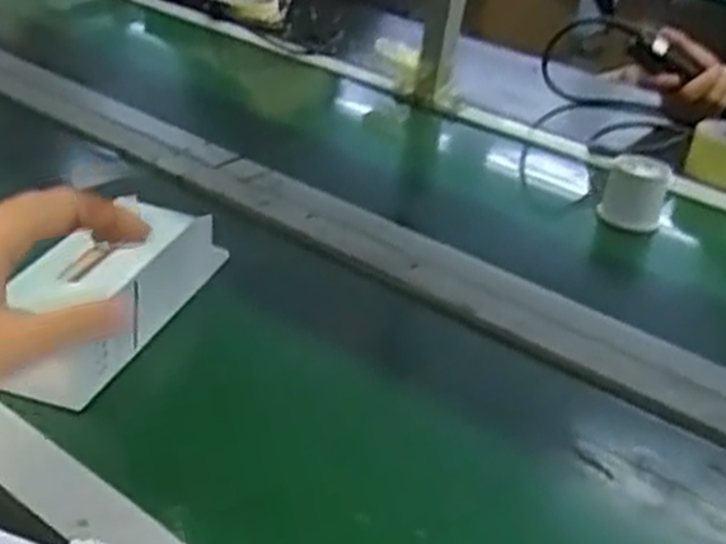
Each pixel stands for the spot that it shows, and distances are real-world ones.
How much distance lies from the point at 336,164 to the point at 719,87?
467 mm

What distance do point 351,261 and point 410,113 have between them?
1.455 ft

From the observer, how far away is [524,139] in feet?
3.97

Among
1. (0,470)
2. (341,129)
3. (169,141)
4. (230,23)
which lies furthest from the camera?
(230,23)

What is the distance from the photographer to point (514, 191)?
1246 mm

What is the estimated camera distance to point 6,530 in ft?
1.46

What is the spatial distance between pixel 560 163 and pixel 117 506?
87.0 centimetres

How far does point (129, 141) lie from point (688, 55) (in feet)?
2.16

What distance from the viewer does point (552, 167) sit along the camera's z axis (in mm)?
1237

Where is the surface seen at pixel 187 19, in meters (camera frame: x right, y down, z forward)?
(-0.250, -0.360, 1.404)

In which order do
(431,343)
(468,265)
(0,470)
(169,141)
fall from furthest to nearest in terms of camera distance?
1. (169,141)
2. (468,265)
3. (431,343)
4. (0,470)

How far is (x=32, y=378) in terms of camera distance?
55.3 centimetres

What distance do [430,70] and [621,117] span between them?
0.25 m

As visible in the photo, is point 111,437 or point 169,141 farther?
point 169,141

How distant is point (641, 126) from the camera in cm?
122.4

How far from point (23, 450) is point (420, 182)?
0.79 meters

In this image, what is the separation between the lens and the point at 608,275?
0.96 m

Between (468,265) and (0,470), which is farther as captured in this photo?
(468,265)

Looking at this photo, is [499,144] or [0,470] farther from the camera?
[499,144]

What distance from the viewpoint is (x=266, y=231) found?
780 mm

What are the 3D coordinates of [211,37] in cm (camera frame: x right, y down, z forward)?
(-22.1, -34.3, 144.2)

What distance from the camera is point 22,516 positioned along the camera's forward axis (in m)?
0.46

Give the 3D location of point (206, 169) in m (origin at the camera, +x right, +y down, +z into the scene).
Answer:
(-0.142, -0.093, 0.897)
